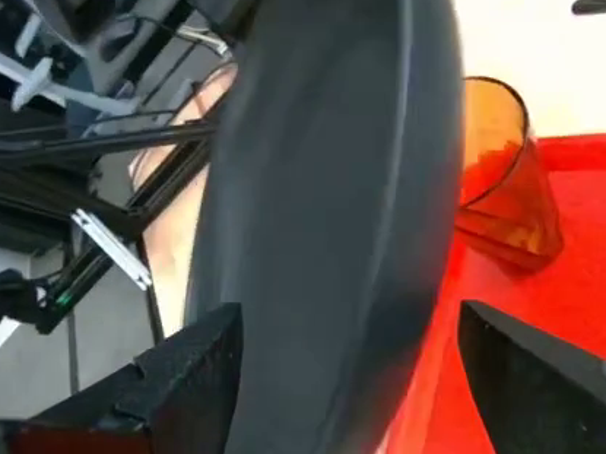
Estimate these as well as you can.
Estimate the distance that separates pixel (x=6, y=402) and pixel (x=196, y=399).
Options: 181 in | 125 in
125 in
what is distance of pixel (x=568, y=183) to the camera
Options: 10 in | 15 in
15 in
Kindly provide the distance between pixel (x=552, y=27) and pixel (x=119, y=394).
Options: 20 in | 10 in
20 in
depth from camera for pixel (x=501, y=391)
Options: 3 in | 6 in | 11 in
3 in
How far apart are pixel (x=501, y=391) and pixel (x=187, y=406) in real space, point to point? Report lengths in inches. No need to be exact.
2 in.
How much farther from the viewer is pixel (x=6, y=402) than pixel (x=187, y=406)?
Options: 202 in | 71 in | 101 in | 143 in
101 in
the camera and pixel (x=552, y=27) less than 7 in apart?
Options: No | Yes
No
From the camera, how far is pixel (x=196, y=399)?
Options: 5 in | 3 in | 10 in
3 in
